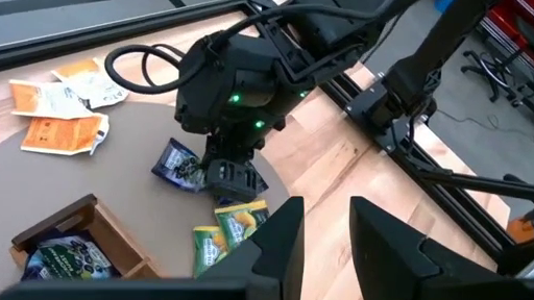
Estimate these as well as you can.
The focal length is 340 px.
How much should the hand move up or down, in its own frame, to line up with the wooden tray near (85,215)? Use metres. Looks like 0.106 m down.
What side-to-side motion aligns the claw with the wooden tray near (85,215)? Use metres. Around 0.213 m to the left.
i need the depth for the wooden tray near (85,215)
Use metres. About 0.317 m from the camera.
